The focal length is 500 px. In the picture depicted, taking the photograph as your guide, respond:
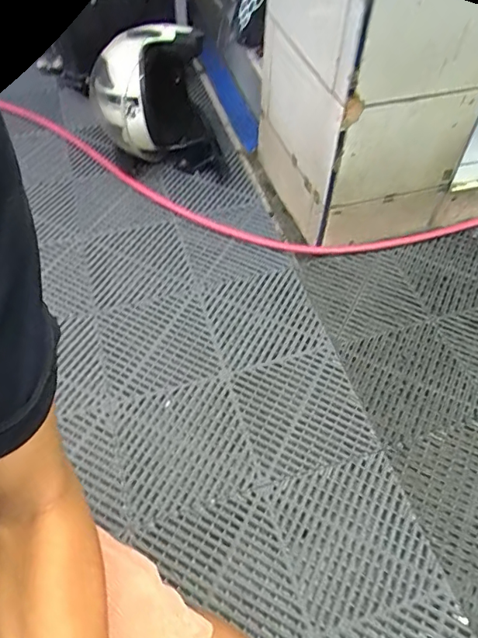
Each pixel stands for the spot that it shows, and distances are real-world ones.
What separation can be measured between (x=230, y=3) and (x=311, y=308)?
0.821 m

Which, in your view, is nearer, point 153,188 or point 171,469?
point 171,469

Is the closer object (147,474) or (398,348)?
(147,474)

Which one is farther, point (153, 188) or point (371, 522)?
point (153, 188)

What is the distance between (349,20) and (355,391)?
21.71 inches

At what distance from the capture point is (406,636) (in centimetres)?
62.7

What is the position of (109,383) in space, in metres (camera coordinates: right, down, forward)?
(-0.216, 0.108, 0.830)

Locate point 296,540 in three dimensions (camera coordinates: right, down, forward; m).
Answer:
(0.081, 0.311, 0.696)

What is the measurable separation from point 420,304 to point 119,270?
58.4cm

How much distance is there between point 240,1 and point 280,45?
0.283 meters

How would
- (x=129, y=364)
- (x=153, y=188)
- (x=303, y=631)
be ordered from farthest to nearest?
(x=153, y=188), (x=129, y=364), (x=303, y=631)

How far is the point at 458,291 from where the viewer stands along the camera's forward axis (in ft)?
3.070

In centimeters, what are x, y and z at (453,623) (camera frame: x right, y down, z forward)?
(27.3, 38.7, 63.1)

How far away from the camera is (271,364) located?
853mm

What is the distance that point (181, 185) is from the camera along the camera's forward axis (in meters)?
1.145

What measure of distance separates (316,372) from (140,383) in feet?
0.974

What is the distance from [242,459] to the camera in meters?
0.759

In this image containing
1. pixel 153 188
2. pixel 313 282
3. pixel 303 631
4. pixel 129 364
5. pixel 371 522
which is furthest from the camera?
pixel 153 188

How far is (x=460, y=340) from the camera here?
869mm

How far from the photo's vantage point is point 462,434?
2.562 feet

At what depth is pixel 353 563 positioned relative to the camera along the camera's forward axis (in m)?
0.682

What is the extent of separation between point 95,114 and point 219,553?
1001mm

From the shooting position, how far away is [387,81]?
2.707ft
